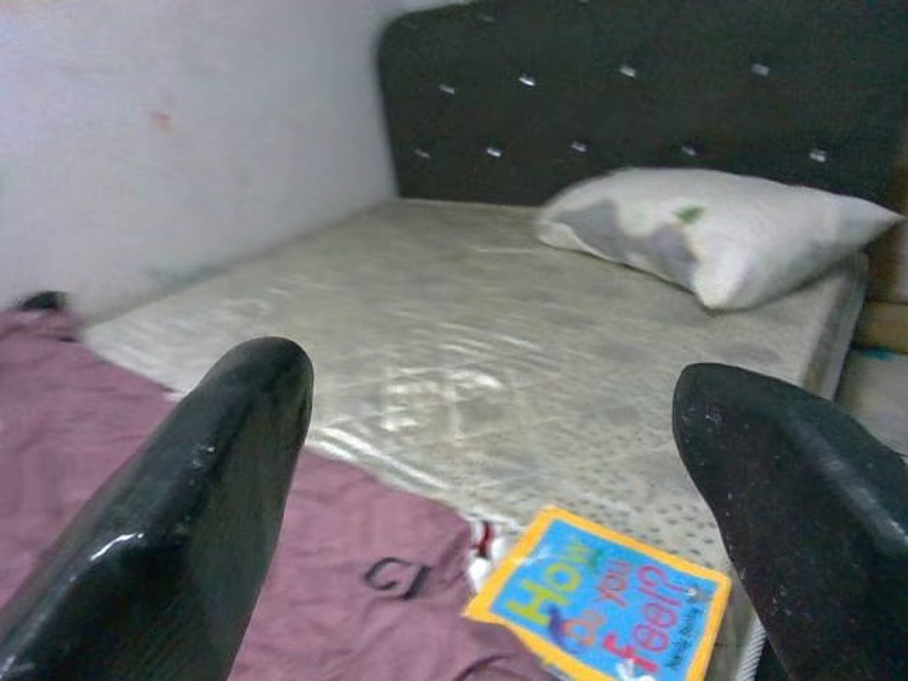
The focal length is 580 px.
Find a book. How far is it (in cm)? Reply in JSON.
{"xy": [612, 602], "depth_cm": 48.3}
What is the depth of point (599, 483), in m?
0.631
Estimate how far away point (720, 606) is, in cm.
47.6
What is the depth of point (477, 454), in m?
0.701
